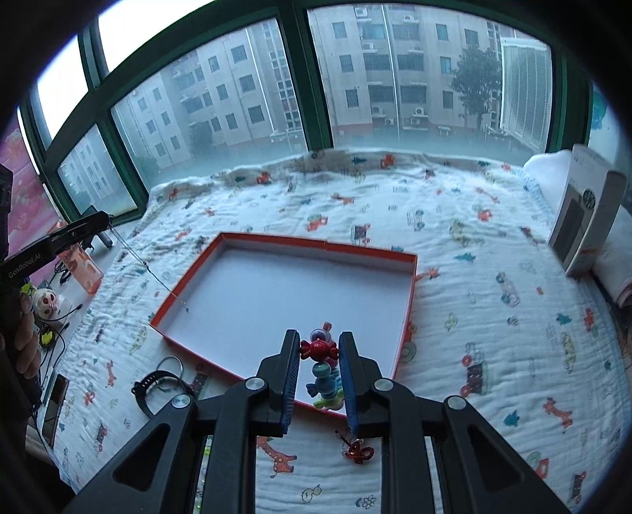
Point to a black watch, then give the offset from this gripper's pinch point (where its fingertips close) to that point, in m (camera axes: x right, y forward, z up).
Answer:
[152, 390], offset (-0.211, 0.100, -0.112)

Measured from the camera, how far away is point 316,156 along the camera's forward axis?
0.467 m

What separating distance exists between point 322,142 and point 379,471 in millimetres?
539

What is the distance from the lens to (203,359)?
22.1 centimetres

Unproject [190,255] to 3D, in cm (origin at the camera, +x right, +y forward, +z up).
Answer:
(-23.3, 40.2, 3.3)

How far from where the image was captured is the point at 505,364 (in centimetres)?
17.8

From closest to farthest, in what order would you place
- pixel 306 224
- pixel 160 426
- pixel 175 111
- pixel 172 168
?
pixel 160 426, pixel 306 224, pixel 175 111, pixel 172 168

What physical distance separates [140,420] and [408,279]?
0.381m

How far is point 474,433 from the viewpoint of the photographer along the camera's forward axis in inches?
1.86

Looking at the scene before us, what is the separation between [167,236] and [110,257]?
12.40 inches

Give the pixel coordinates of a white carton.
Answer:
[585, 225]

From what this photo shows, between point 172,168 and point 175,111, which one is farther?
point 172,168

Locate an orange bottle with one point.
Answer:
(81,269)

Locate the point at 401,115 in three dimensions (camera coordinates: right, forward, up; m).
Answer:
(0.177, 0.413, 0.334)

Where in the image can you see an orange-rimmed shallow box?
(410, 284)

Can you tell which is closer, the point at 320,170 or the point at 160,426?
the point at 160,426

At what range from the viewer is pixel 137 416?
20.3cm

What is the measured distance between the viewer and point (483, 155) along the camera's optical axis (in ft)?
1.393

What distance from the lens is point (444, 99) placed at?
0.359 m

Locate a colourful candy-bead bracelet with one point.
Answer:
(322, 369)

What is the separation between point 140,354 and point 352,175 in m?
0.495

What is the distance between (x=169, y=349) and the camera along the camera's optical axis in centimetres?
27.1

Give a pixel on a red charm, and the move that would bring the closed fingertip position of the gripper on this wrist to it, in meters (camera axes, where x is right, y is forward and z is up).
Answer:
[357,453], offset (0.031, 0.027, -0.110)
